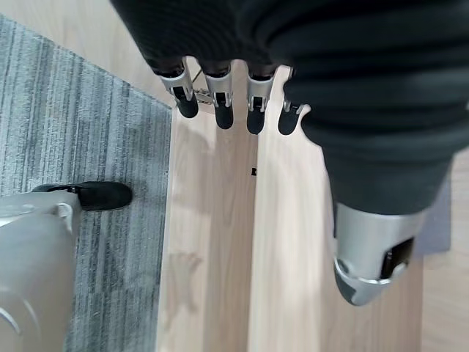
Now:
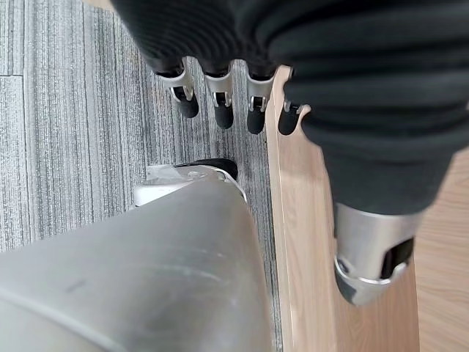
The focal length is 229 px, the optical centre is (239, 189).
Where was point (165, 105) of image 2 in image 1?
[59, 121]
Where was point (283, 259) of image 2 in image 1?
[165, 284]
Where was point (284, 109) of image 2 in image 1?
on the gripper
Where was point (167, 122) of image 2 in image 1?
[58, 138]
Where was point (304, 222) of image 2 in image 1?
[189, 251]
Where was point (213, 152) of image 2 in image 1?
[108, 175]
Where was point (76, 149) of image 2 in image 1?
out of view
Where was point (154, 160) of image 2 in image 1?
[34, 175]
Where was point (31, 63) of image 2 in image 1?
out of view
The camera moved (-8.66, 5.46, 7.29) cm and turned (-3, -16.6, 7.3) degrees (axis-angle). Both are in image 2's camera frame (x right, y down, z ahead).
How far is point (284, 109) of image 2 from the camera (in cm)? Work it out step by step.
Same point in image 1: it moves with the camera, so can't triangulate
Depth by eye: about 14.8 cm
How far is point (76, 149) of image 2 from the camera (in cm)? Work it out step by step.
Same point in image 1: out of view, so can't triangulate
Depth by eye: about 49.9 cm
